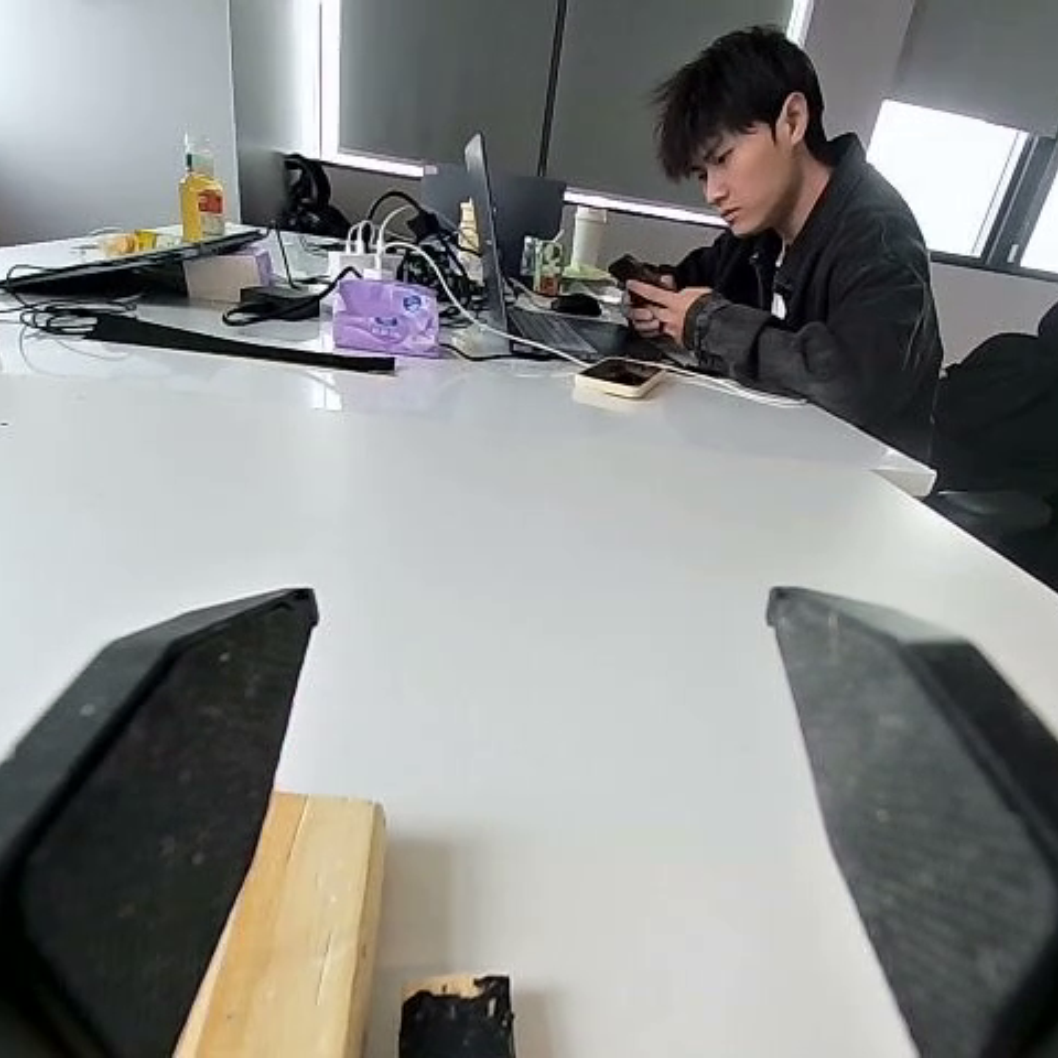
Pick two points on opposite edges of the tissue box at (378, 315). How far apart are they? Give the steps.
Real size ~ 10.8 cm
Opposite edges: (333, 312), (436, 321)
Size in the image = sqrt((436 - 333)**2 + (321 - 312)**2) = 103 px
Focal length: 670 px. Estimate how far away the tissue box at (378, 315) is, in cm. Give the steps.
Distance from the camera = focal length * real size / size in the image = 670 * 10.8 / 103 = 70.3 cm
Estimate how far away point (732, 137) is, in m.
0.89
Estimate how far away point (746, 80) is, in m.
0.87
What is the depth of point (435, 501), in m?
0.41
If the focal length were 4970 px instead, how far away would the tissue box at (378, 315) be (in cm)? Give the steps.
Distance from the camera = focal length * real size / size in the image = 4970 * 10.8 / 103 = 521.1 cm
